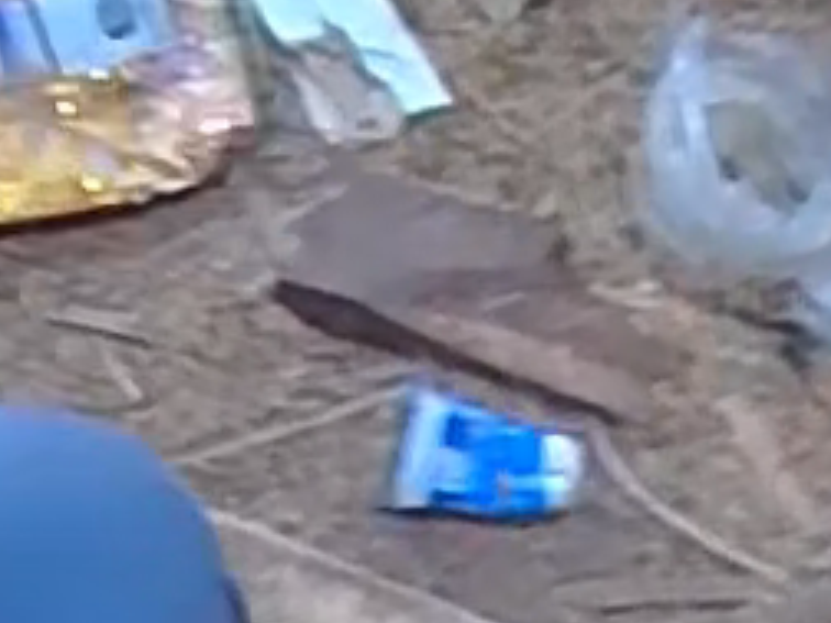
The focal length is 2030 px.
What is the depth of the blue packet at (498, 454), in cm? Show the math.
Edges: (392, 462), (585, 461)
True size ~ 10.1 cm
Size in pixels = sqrt((585 - 392)**2 + (462 - 461)**2) = 193 px
Depth = focal length * true size / size in pixels = 2030 * 10.1 / 193 = 106.2 cm
